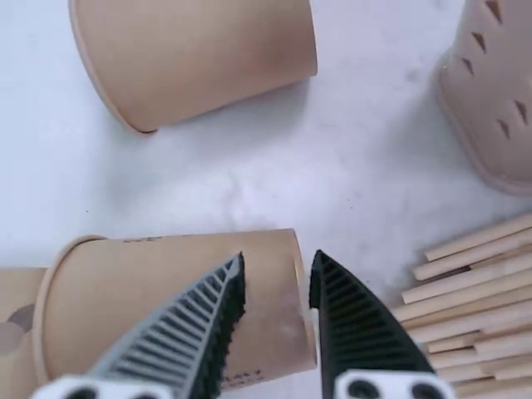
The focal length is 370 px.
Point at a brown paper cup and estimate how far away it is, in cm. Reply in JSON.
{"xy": [167, 61], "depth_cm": 14.1}
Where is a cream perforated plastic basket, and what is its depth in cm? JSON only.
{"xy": [485, 74], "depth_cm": 11.9}
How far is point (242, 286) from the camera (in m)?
0.123
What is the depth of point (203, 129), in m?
0.190
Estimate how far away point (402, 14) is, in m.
0.169
